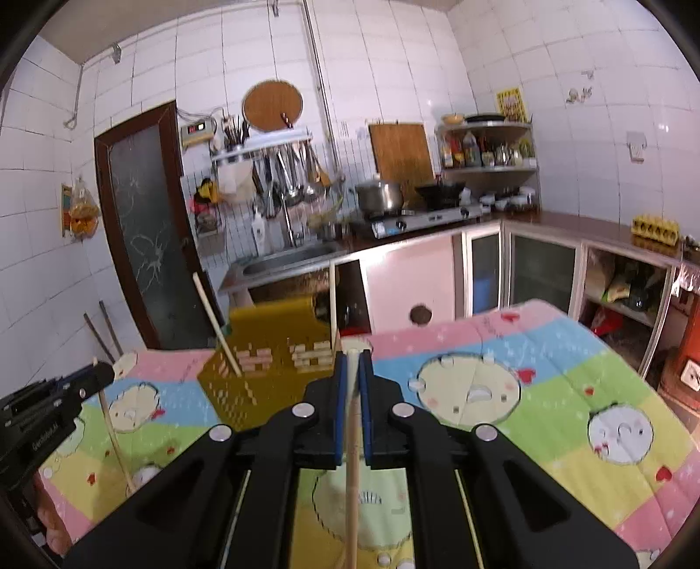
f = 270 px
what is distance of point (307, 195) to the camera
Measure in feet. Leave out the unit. 4.8
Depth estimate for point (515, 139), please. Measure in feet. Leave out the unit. 4.8
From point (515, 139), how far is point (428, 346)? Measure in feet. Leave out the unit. 6.3
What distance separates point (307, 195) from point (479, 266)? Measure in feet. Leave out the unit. 3.5
